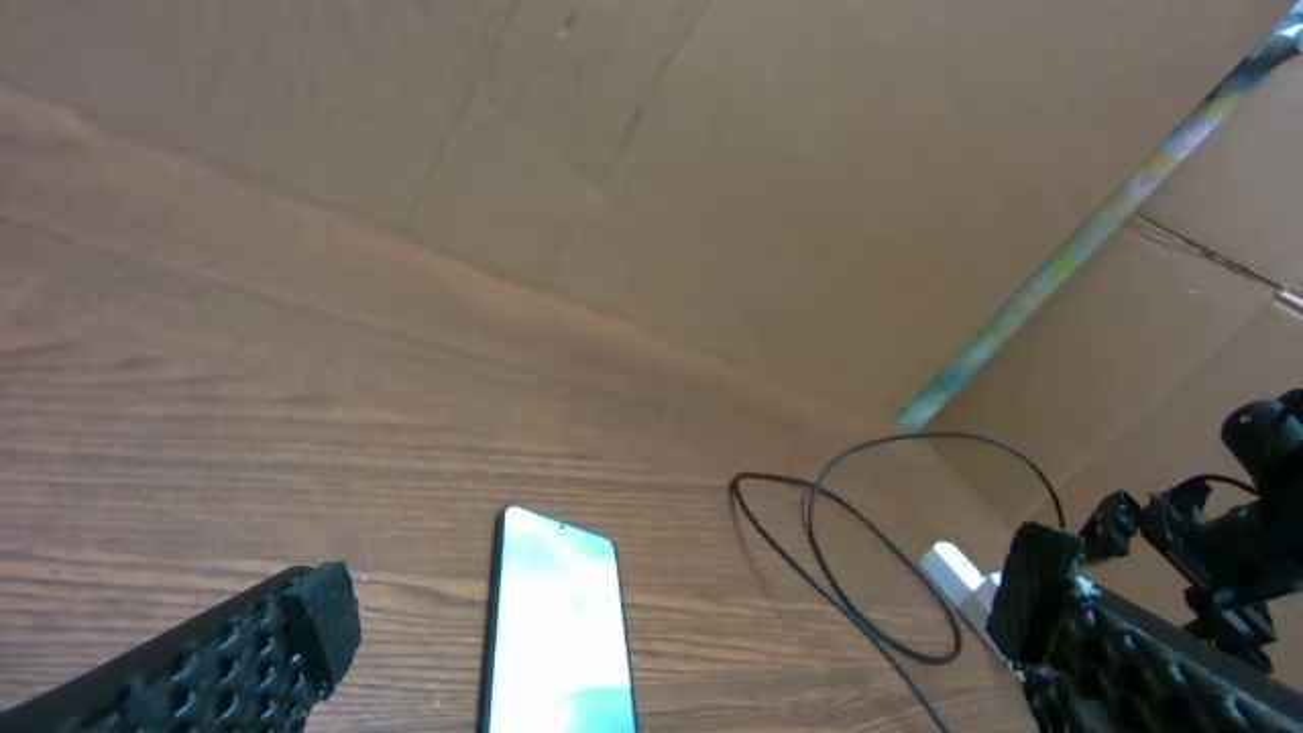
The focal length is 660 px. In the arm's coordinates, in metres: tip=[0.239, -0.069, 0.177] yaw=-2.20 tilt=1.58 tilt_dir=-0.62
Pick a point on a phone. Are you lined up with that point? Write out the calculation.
Phone: at (560, 636)
Spot straight below the gripper: below the image
Offset right in the image ~ 0.067 m
Offset up in the image ~ 0.165 m
Image right, in the arm's axes = (cos(yaw), sin(yaw)) = (cos(-2.20), sin(-2.20)) = (-0.589, -0.808)
Image up, in the arm's axes = (-sin(yaw), cos(yaw)) = (0.808, -0.589)
Move = offset right * image right + offset up * image up = 0.067 * (-0.589, -0.808) + 0.165 * (0.808, -0.589) = (0.094, -0.151) m
Goal = tip + move = (0.239, -0.069) + (0.094, -0.151) = (0.333, -0.220) m
Distance to move = sqrt(0.094**2 + (-0.151)**2) = 0.178 m
Lined up (within 0.02 m)? 0.178 >= 0.02, so no
